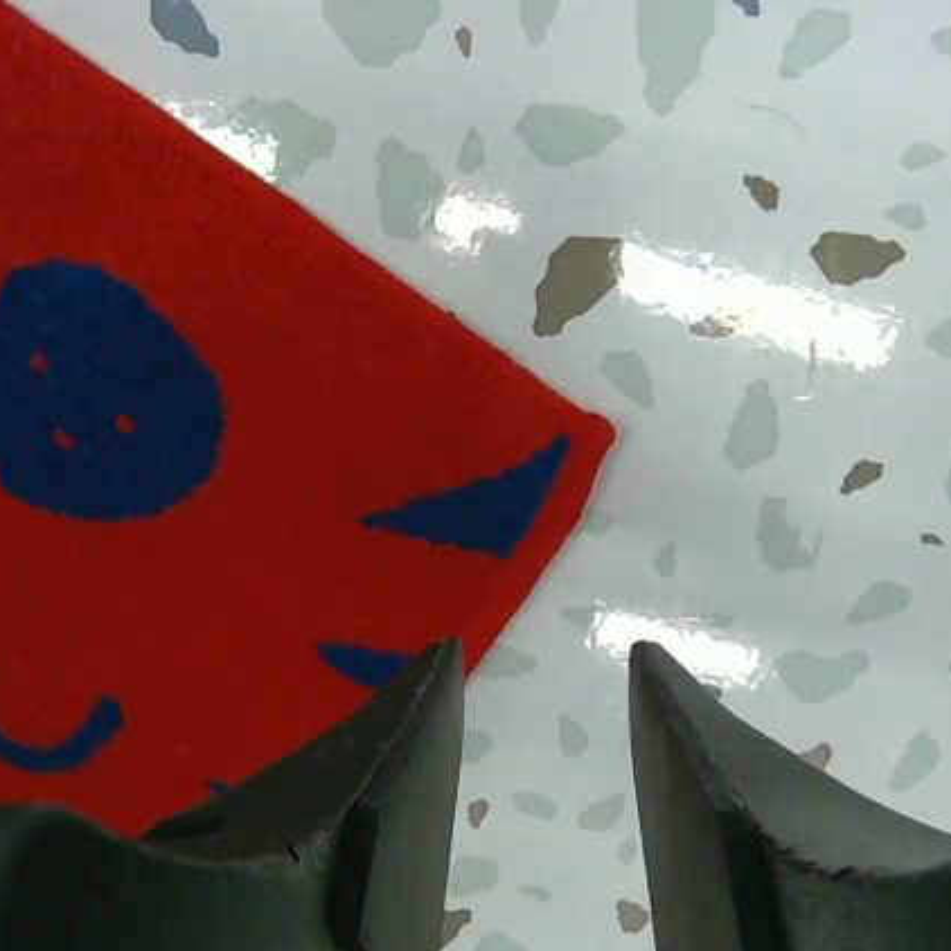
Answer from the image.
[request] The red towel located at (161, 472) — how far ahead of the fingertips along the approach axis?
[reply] The red towel located at (161, 472): 57 mm.
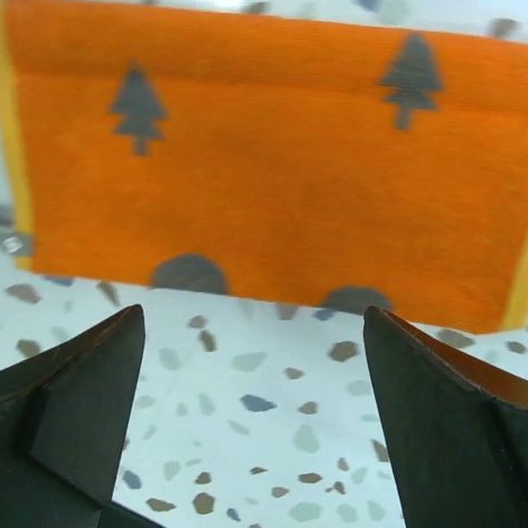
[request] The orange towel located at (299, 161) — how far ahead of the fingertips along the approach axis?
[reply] The orange towel located at (299, 161): 81 mm.
